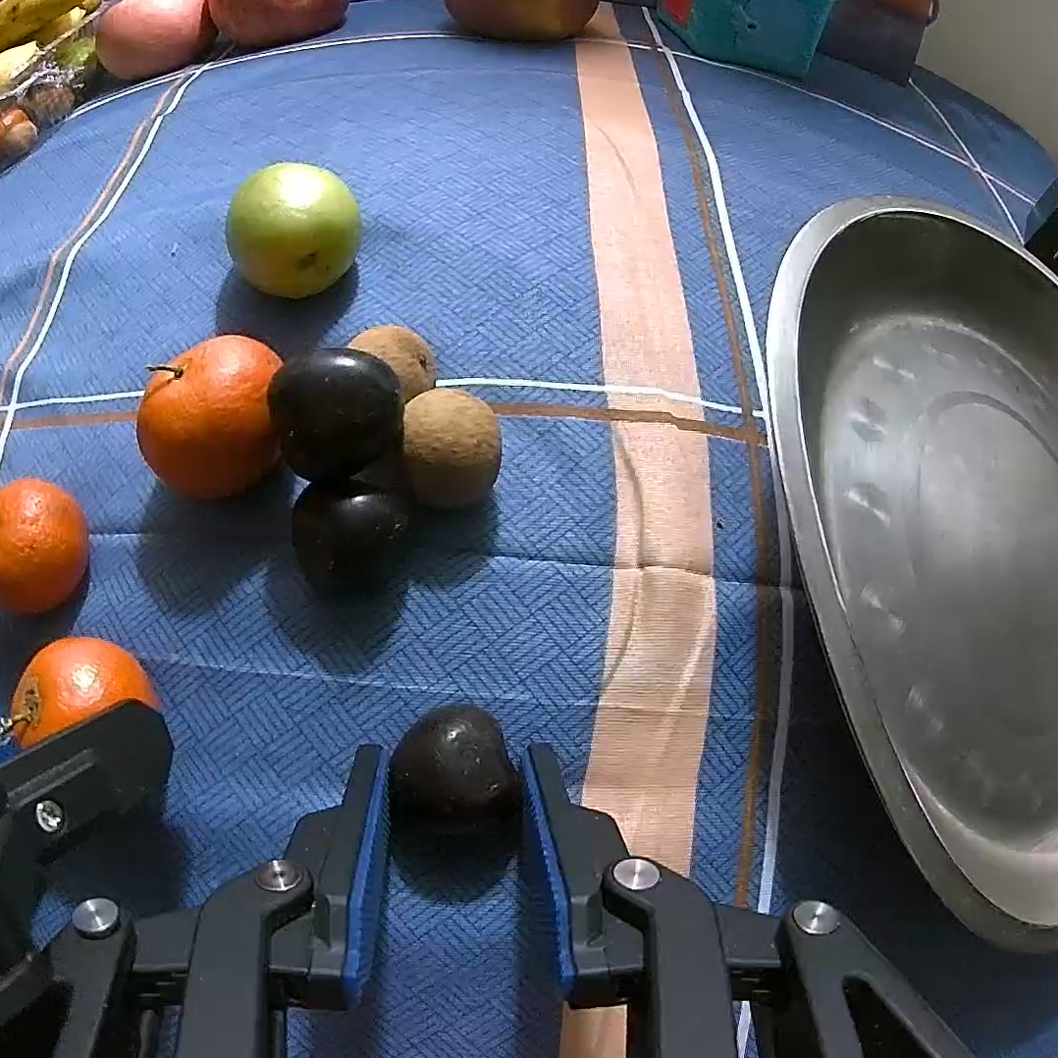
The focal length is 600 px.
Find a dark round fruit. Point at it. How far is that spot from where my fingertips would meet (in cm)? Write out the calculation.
Where the fingertips would meet: at (452, 773), depth ≈ 12.9 cm
Dark round fruit: at (456, 779), depth ≈ 10.8 cm
Forward = object depth - fingertip depth = 10.8 - 12.9 = -2.1 cm
Right of the fingertips ≈ 0.1 cm
Down from the fingertips ≈ -0.5 cm
Straight-line distance = √(forward² + right² + down²) = √((-2.1)² + 0.1² + (-0.5)²) = 2.2 cm
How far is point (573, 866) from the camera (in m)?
0.081
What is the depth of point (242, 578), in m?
0.139
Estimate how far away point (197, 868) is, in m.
0.125
